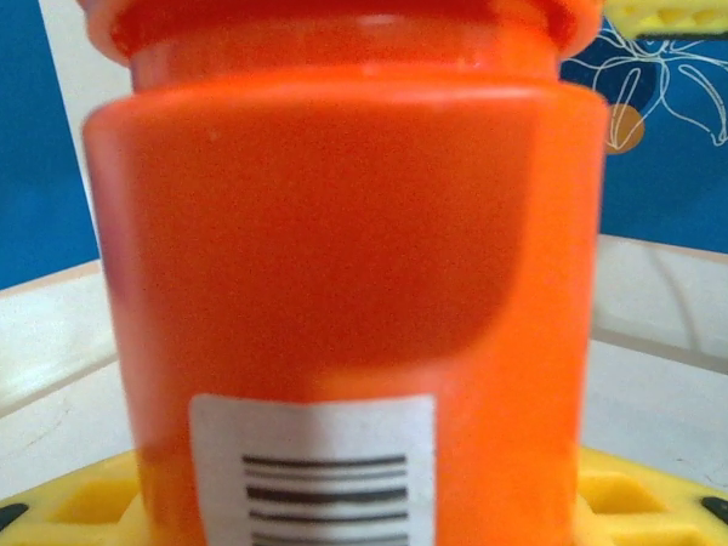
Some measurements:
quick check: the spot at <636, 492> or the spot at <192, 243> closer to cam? spot at <192, 243>
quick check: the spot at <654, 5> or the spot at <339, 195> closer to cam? spot at <339, 195>
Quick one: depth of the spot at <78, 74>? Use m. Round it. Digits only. 0.51
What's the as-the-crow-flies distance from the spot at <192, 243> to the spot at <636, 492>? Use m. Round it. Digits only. 0.07
